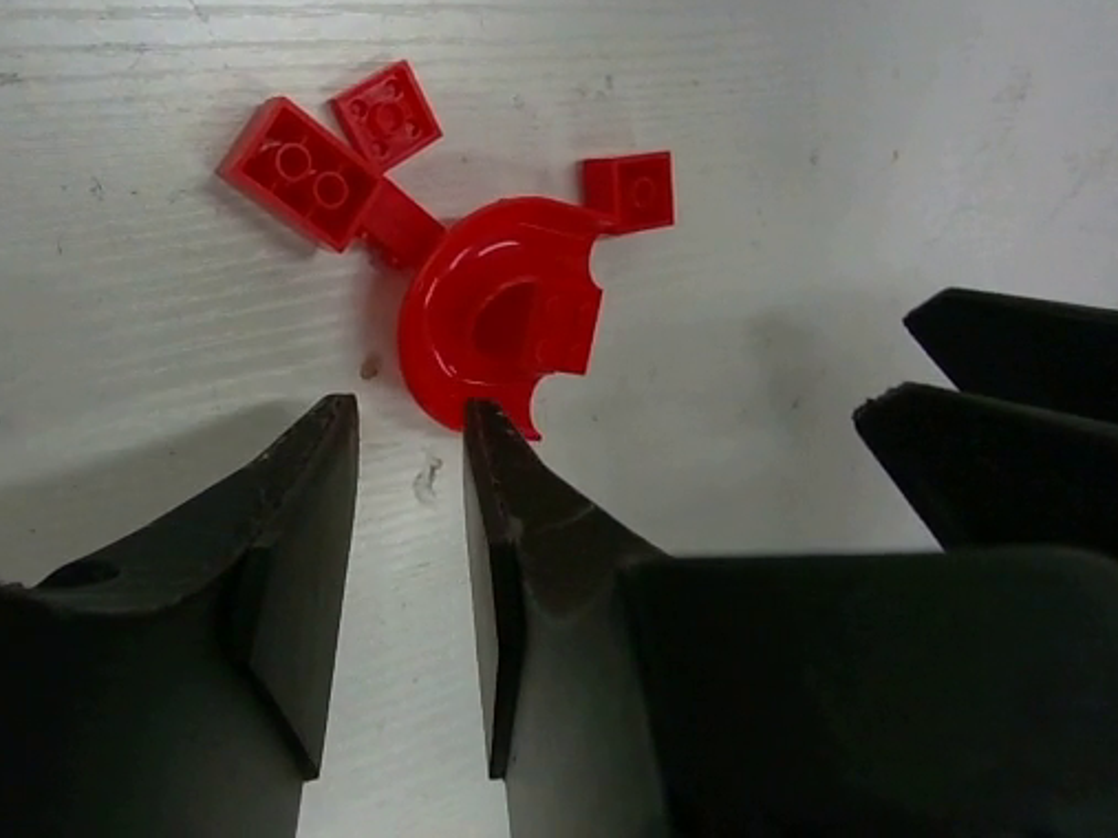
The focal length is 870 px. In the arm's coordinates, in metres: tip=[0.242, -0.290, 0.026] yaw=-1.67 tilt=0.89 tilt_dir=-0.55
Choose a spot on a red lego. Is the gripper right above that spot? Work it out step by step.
Red lego: at (384, 111)
Going straight down, the gripper lands at: (372, 393)
Offset right in the image ≈ 0.002 m
Offset up in the image ≈ 0.053 m
Image right, in the arm's axes = (cos(yaw), sin(yaw)) = (cos(-1.67), sin(-1.67)) = (-0.099, -0.995)
Image up, in the arm's axes = (-sin(yaw), cos(yaw)) = (0.995, -0.099)
Move = offset right × image right + offset up × image up = 0.002 × (-0.099, -0.995) + 0.053 × (0.995, -0.099) = (0.053, -0.007) m
New position = tip + move = (0.242, -0.290) + (0.053, -0.007) = (0.295, -0.297) m
Distance to move = √(0.053² + (-0.007)²) = 0.053 m
Lined up (within 0.02 m)? 0.053 ≥ 0.02, so no
